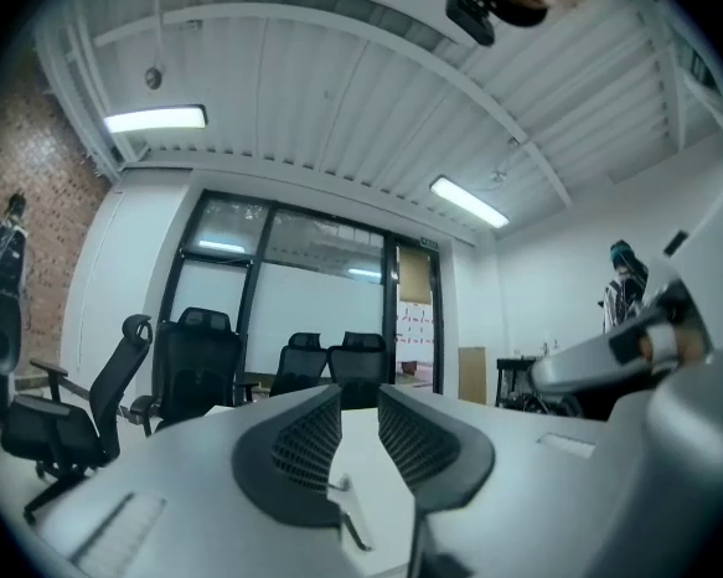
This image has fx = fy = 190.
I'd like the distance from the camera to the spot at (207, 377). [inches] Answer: 32.9 inches
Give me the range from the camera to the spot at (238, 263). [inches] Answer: 69.1 inches
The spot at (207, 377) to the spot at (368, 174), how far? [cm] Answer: 237.0 centimeters
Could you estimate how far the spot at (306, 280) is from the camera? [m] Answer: 2.038 meters
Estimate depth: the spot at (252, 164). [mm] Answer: 1678 millimeters
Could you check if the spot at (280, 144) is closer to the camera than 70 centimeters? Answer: no
